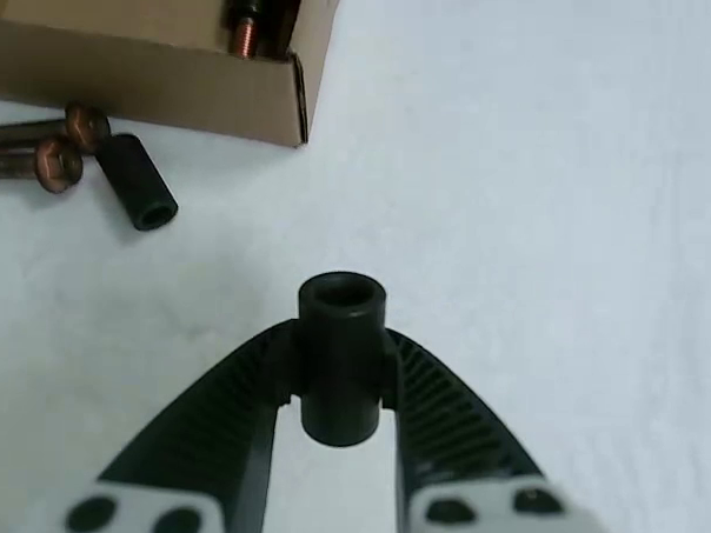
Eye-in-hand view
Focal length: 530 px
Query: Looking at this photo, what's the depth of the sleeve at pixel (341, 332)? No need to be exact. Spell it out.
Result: twelve centimetres
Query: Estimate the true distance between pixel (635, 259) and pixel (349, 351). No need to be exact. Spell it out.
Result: fifteen centimetres
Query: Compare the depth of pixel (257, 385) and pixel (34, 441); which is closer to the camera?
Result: pixel (257, 385)
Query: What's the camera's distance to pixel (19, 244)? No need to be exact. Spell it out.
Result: twenty-one centimetres
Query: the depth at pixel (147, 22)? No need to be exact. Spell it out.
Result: twenty-four centimetres
